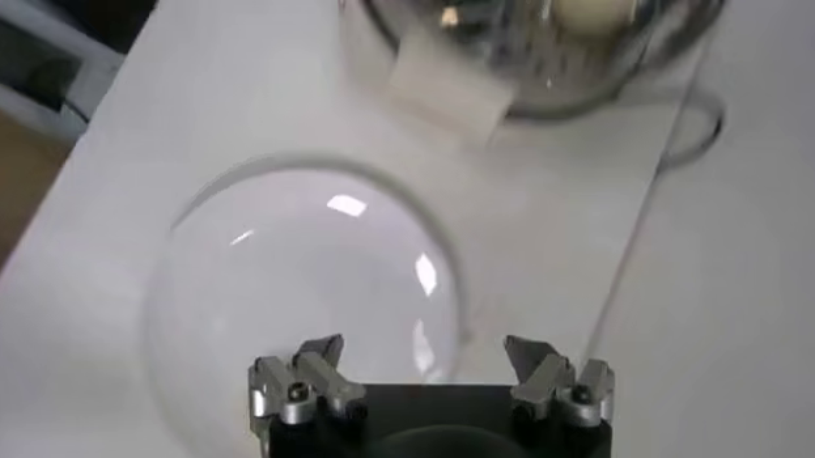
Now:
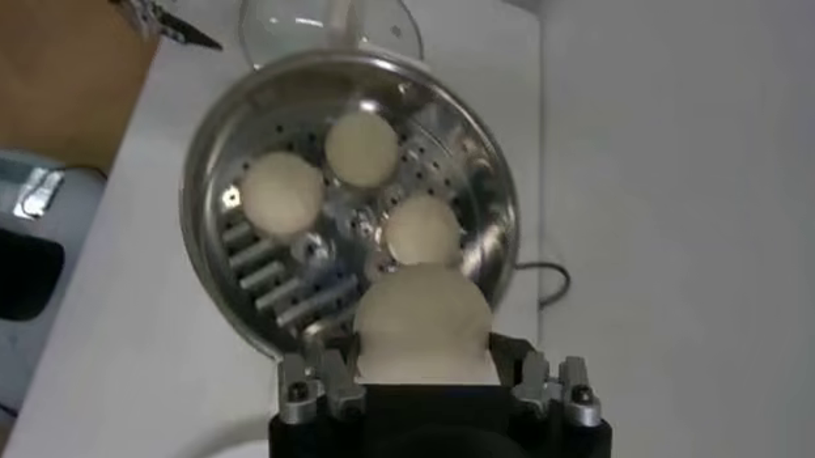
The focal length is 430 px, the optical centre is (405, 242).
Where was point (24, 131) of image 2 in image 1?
out of view
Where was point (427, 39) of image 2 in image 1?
out of view
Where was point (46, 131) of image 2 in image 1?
out of view
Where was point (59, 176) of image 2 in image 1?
out of view
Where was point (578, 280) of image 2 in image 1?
[733, 123]
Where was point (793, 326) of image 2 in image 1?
out of view
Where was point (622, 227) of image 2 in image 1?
out of view
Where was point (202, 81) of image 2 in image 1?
out of view
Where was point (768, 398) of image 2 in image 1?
out of view
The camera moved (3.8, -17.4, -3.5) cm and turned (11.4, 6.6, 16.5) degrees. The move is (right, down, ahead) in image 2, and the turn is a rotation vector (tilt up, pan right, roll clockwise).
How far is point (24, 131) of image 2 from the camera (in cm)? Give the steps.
In image 1: out of view, so can't triangulate
Depth by eye ≈ 123.8 cm
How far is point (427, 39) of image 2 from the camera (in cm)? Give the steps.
In image 1: out of view, so can't triangulate
Depth by eye ≈ 71.0 cm
